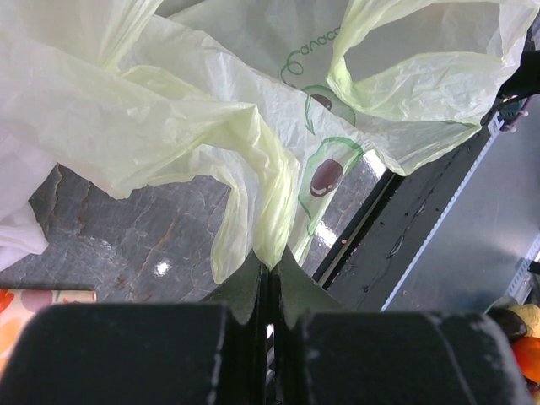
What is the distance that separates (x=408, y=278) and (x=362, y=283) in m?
0.102

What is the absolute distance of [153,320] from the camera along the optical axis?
0.033 metres

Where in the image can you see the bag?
[212, 110]

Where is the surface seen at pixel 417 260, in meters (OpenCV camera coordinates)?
(0.221, 0.088, 0.512)

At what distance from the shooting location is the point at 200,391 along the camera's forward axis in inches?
1.14

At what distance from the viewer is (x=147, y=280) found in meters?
0.299

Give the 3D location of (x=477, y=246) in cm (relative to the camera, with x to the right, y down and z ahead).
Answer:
(37.4, 7.9, 60.4)

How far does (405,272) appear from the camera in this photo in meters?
0.503

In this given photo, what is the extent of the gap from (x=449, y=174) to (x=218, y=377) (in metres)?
0.556

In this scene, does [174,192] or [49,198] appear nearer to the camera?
[49,198]

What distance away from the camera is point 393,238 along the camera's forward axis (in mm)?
470

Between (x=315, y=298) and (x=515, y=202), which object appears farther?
(x=515, y=202)

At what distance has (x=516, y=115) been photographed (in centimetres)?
57.3

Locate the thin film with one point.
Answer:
(272, 232)

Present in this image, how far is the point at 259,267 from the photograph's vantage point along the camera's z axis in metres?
0.107

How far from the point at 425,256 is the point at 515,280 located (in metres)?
0.365

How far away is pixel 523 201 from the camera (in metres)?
0.666

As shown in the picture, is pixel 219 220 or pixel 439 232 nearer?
pixel 219 220

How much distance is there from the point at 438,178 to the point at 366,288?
200mm
